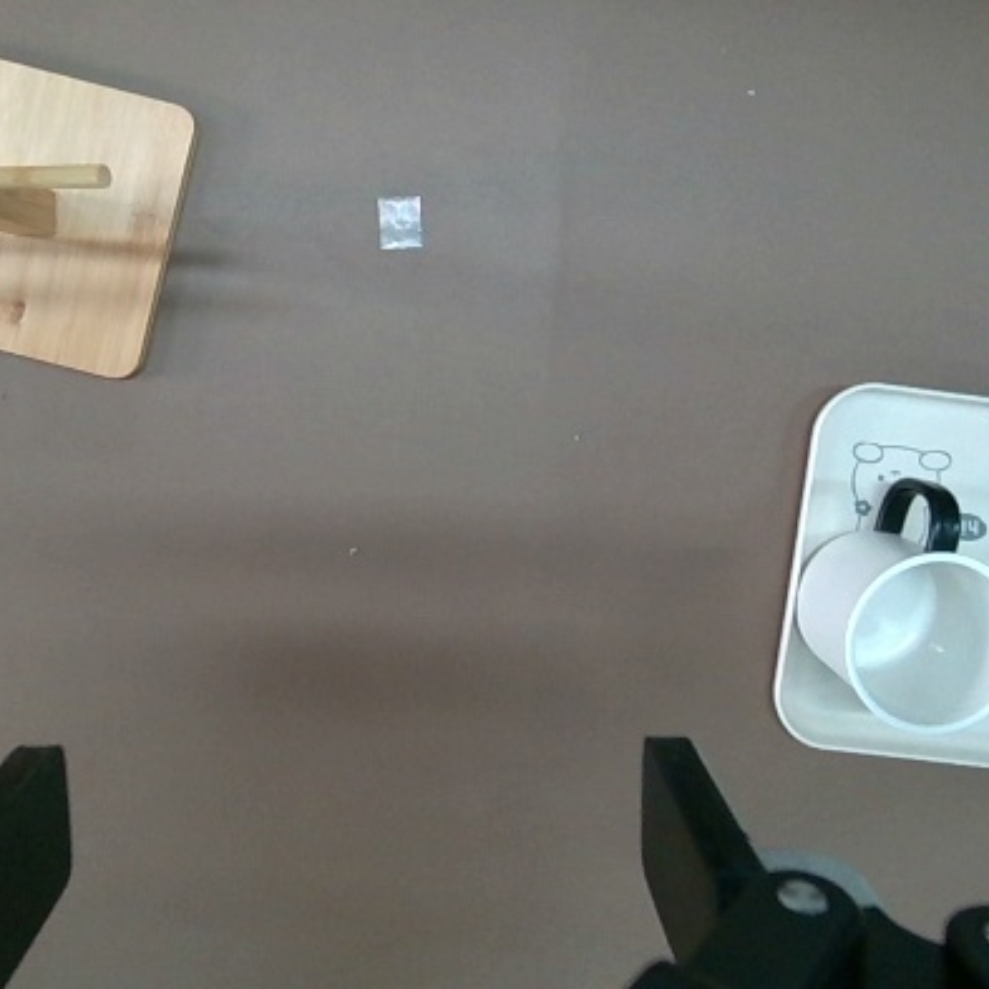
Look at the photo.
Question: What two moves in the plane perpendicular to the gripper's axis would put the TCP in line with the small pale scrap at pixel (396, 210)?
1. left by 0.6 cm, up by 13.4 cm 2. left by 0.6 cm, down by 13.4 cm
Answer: 1.

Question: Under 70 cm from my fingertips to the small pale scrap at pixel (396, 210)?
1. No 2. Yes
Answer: 2.

